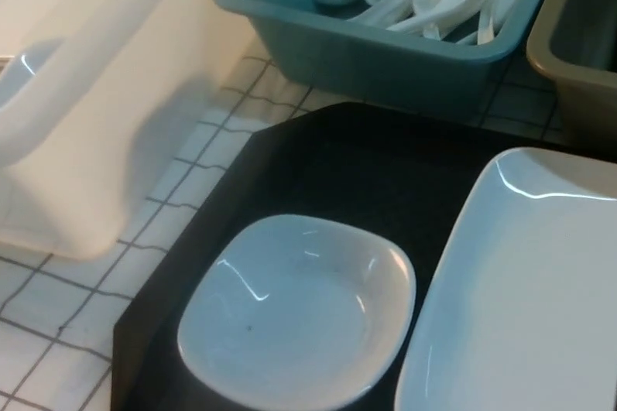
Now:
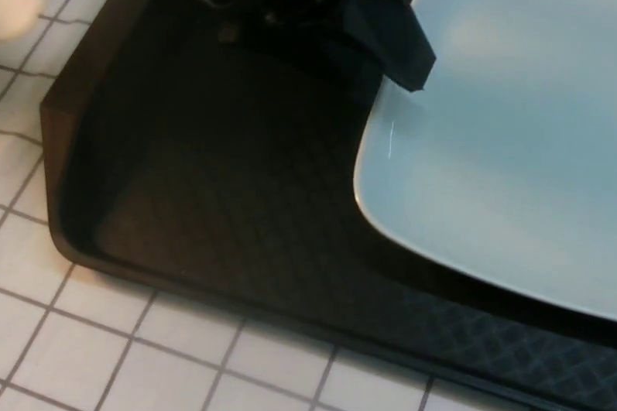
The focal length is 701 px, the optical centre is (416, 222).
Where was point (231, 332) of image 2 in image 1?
out of view
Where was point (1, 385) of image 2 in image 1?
out of view
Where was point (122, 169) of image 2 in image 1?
[180, 387]
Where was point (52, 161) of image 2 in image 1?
[119, 376]
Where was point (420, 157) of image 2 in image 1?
[456, 383]
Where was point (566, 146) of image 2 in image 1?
[593, 378]
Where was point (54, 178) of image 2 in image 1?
[121, 393]
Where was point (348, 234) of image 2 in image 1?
out of view
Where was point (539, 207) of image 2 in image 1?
out of view
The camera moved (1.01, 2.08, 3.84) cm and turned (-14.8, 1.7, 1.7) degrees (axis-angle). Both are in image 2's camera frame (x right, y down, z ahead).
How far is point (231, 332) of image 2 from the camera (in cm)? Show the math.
Same point in image 1: out of view, so can't triangulate
Depth ~ 34.2 cm
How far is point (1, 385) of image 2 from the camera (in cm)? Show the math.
Same point in image 1: out of view, so can't triangulate
Depth ~ 33.7 cm
